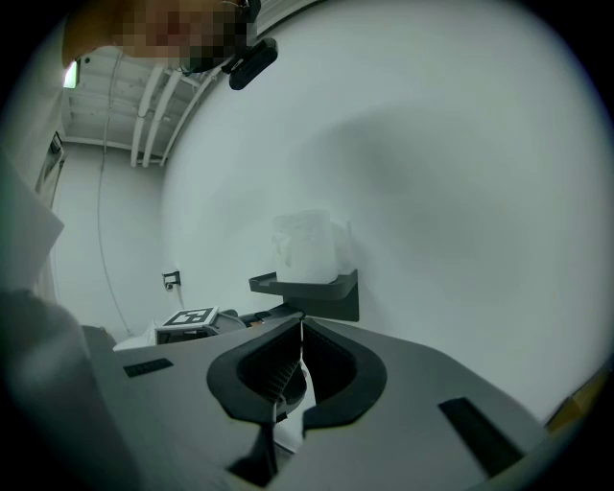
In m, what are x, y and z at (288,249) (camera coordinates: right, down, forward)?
(-0.024, 0.006, 0.193)

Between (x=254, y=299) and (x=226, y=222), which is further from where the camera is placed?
(x=226, y=222)

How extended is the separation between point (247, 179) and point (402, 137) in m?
0.369

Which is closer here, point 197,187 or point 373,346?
point 373,346

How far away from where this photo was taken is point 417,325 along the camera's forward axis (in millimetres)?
177

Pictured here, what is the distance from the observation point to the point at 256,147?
34.5 cm

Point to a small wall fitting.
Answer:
(171, 279)

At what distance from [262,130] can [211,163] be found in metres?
0.313

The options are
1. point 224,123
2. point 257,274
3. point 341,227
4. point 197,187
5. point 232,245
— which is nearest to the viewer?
point 341,227

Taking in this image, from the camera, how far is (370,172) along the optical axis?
0.210 meters

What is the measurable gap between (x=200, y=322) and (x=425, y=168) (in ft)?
1.191

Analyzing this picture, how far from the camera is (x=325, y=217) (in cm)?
20.2

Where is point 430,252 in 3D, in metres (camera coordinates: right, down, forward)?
(0.178, 0.011, 0.172)

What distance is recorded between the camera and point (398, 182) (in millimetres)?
189

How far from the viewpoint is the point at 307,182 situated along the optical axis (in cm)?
26.9

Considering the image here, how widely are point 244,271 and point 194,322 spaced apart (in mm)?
248

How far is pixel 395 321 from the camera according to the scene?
19.5 centimetres

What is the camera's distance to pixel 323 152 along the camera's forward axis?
249 mm
